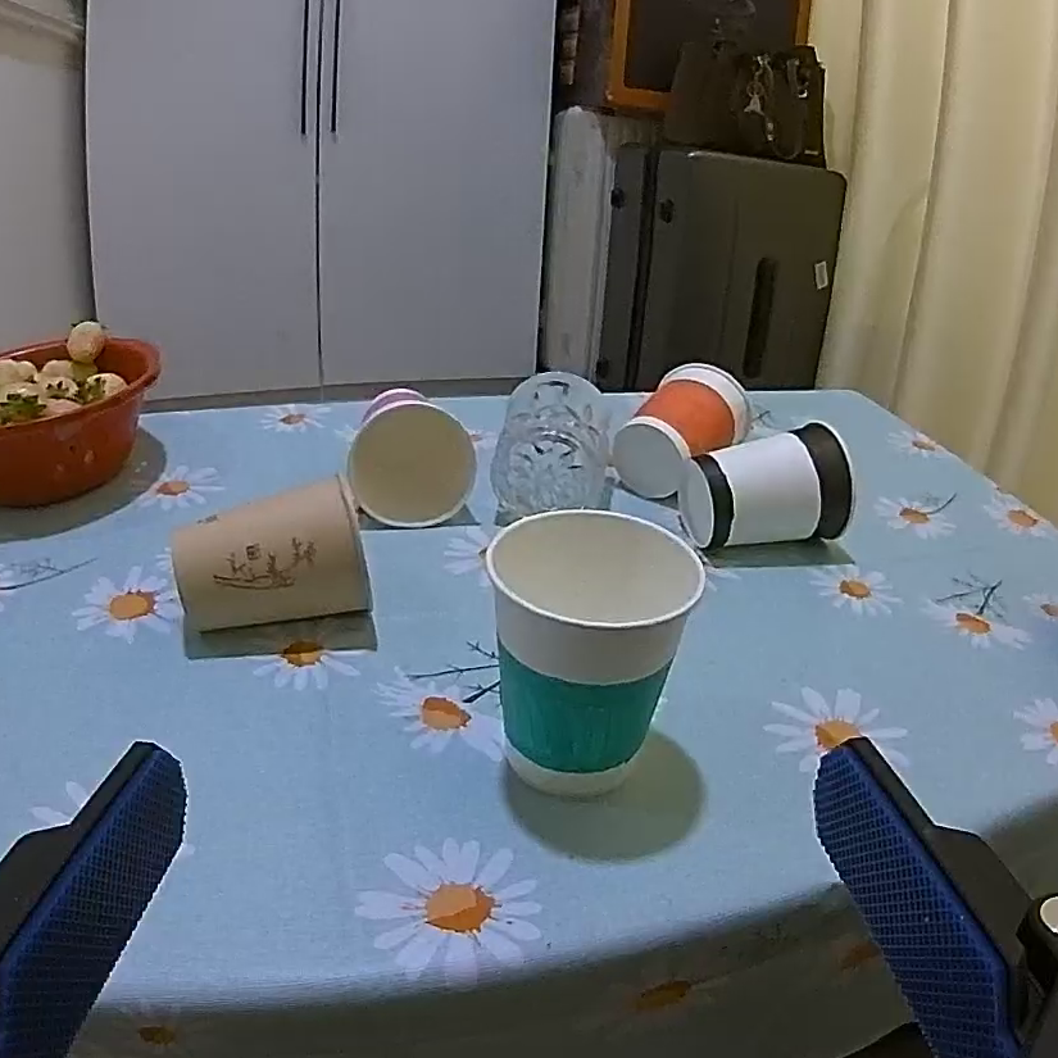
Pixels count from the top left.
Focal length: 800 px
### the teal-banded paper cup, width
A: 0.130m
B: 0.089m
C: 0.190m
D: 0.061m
D

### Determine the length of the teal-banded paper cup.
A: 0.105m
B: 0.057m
A

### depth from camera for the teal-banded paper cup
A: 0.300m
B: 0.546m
A

